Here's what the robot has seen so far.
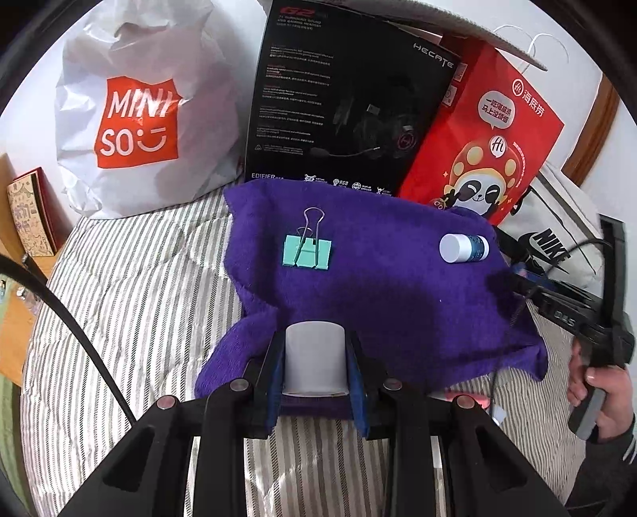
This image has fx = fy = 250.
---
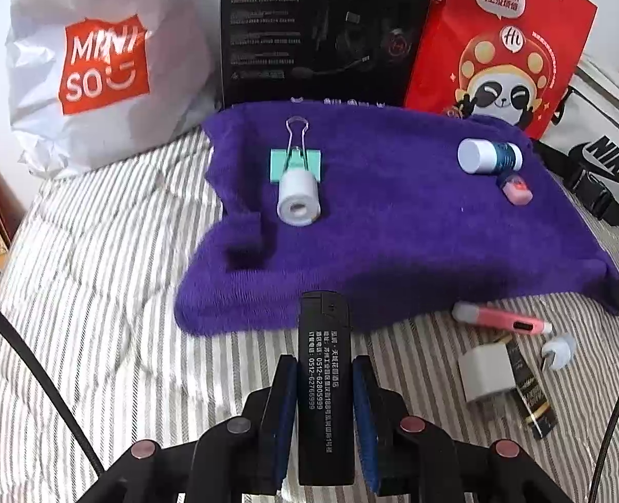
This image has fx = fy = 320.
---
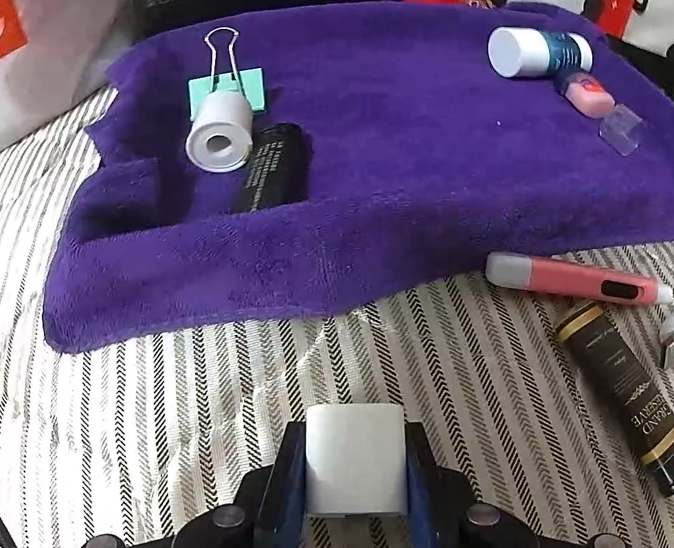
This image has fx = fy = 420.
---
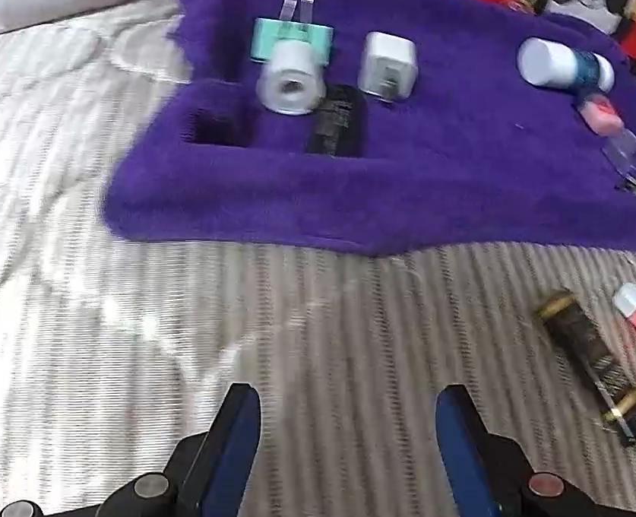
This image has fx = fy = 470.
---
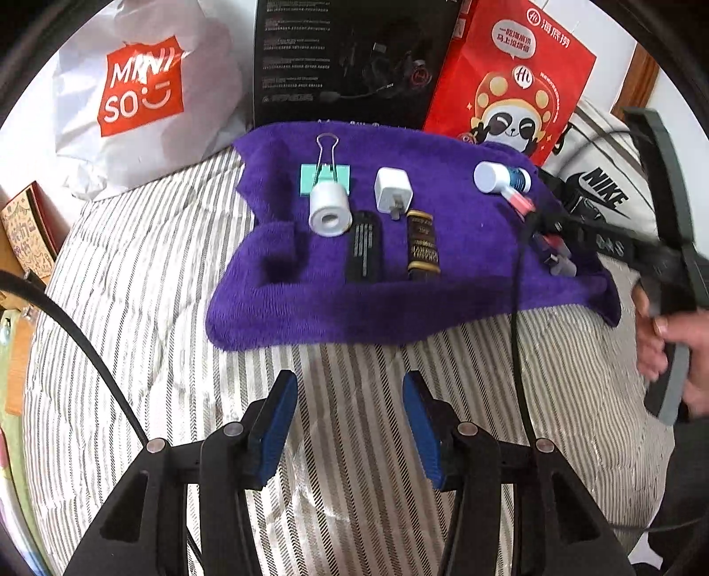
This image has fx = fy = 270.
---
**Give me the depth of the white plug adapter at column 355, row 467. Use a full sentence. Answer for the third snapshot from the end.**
Looking through the camera, the white plug adapter at column 355, row 467 is about 9.5 centimeters away.

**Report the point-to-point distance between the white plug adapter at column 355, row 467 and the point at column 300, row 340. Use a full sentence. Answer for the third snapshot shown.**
Taking depth into account, the white plug adapter at column 355, row 467 and the point at column 300, row 340 are 5.6 centimeters apart.

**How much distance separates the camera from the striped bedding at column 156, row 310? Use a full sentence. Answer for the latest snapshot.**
The striped bedding at column 156, row 310 sits 15.0 centimeters from the camera.

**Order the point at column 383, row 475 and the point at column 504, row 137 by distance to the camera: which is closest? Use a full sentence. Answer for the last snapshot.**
From the camera's viewpoint, the closer of the point at column 383, row 475 and the point at column 504, row 137 is the point at column 383, row 475.

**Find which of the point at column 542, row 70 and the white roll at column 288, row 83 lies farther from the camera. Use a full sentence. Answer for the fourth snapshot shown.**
When the point at column 542, row 70 and the white roll at column 288, row 83 are compared by camera distance, the farther is the point at column 542, row 70.

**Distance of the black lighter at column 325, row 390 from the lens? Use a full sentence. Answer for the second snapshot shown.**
Seen from the camera, the black lighter at column 325, row 390 lies at a depth of 10.6 centimeters.

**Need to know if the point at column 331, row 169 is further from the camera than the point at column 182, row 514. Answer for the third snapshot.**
yes

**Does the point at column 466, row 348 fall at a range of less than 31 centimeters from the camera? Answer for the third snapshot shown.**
yes

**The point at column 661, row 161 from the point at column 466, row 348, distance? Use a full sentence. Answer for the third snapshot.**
The segment joining the point at column 661, row 161 and the point at column 466, row 348 has a length of 20.6 centimeters.

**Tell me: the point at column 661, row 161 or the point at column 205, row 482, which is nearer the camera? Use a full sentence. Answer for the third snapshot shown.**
Weighing the point at column 661, row 161 against the point at column 205, row 482 for camera distance, the nearer is the point at column 205, row 482.

